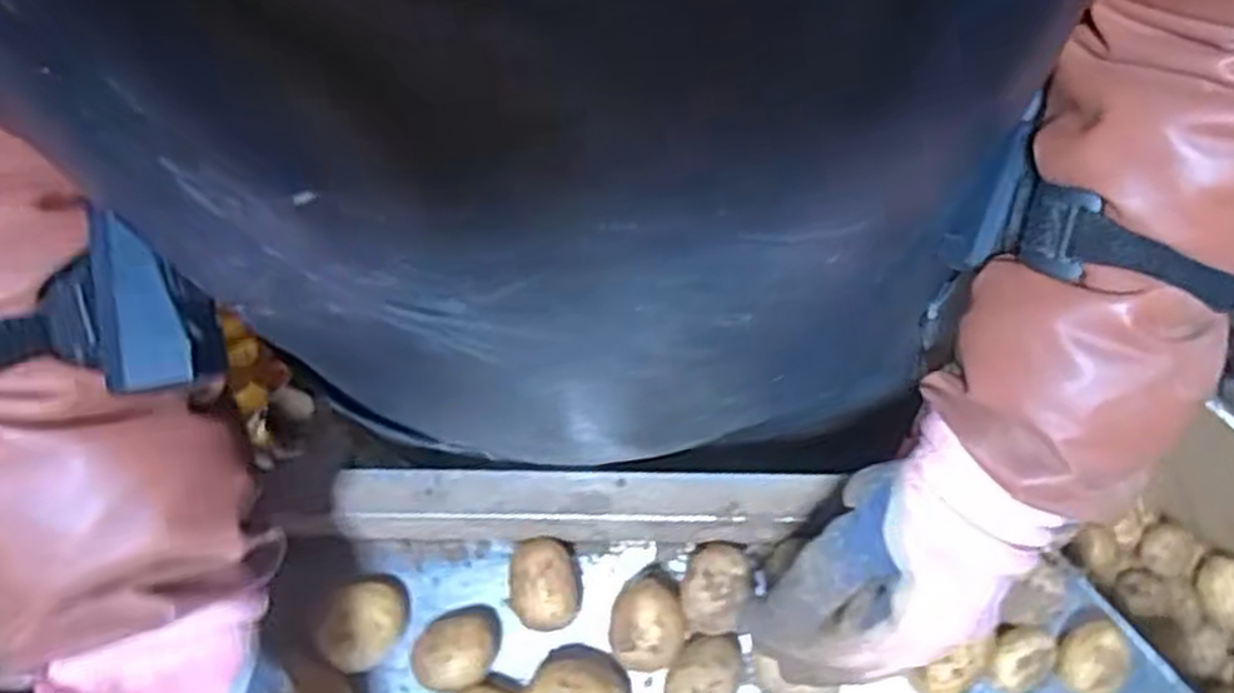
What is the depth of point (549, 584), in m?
0.480
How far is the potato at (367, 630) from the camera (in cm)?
49.2
